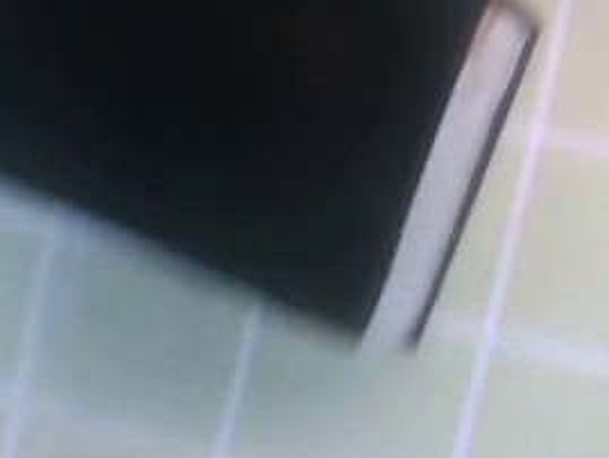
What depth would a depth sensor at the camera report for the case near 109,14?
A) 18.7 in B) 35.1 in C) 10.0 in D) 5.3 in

C)

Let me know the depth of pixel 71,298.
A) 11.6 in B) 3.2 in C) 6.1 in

A)

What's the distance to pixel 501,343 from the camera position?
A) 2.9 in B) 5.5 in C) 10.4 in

C)

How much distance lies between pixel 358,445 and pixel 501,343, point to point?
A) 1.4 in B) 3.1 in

A)

